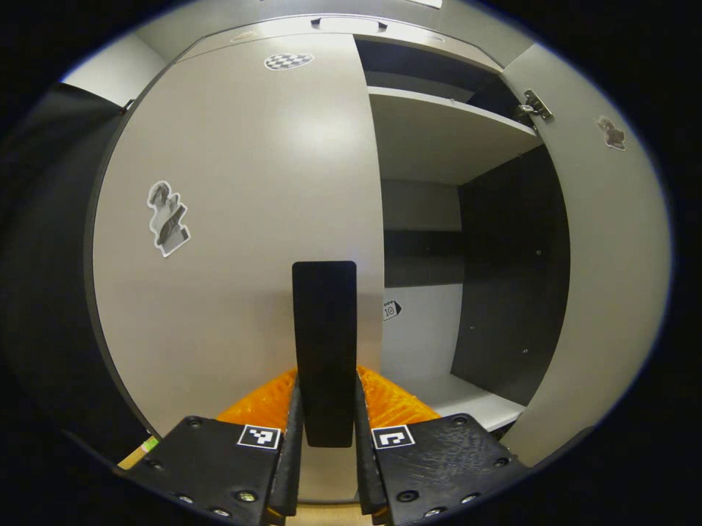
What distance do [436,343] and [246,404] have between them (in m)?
0.422

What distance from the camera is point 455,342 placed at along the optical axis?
1.400 feet

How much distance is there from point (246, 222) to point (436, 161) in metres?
0.310

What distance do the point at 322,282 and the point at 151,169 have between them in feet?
0.567

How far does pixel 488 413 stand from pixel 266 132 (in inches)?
16.45

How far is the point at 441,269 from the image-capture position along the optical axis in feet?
1.381

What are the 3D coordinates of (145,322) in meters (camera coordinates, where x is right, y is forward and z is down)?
(-0.157, 0.122, 0.052)

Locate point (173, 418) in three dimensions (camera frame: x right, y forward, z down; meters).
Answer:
(-0.162, 0.122, 0.168)

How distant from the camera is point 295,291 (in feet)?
0.361

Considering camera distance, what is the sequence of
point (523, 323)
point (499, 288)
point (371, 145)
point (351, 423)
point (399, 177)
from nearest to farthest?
point (351, 423), point (371, 145), point (523, 323), point (499, 288), point (399, 177)

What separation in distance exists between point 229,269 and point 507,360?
0.374 metres

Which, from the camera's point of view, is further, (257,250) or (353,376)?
(257,250)

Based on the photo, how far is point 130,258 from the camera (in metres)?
0.120

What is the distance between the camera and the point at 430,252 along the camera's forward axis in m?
0.419

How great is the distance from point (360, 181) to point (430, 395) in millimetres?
381

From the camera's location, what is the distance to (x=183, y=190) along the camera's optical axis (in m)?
0.127

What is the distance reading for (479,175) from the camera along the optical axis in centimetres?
34.6

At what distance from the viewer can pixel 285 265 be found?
0.140 m

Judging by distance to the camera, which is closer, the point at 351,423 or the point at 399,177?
the point at 351,423

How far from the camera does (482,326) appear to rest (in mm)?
345

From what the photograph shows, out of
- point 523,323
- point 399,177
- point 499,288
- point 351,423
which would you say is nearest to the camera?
point 351,423

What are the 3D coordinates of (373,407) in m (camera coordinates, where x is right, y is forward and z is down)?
(0.011, 0.084, 0.071)

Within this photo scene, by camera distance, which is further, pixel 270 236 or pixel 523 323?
pixel 523 323
